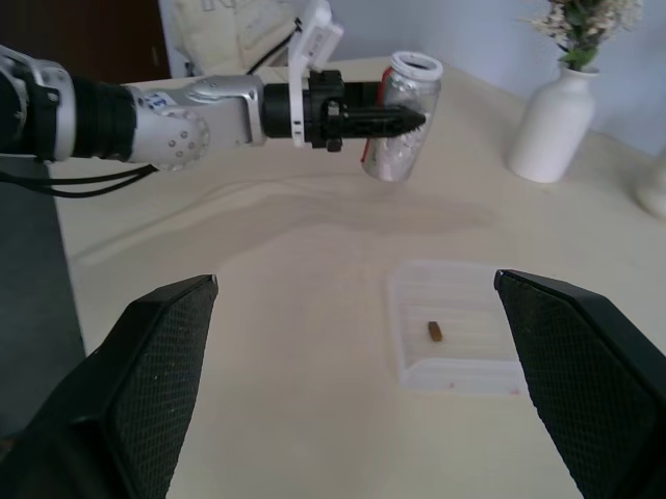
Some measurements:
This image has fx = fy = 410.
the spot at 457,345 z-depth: 31.7cm.
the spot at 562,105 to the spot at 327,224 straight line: 31.5cm.
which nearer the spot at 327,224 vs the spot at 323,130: The spot at 323,130.
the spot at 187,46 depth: 102.7cm.
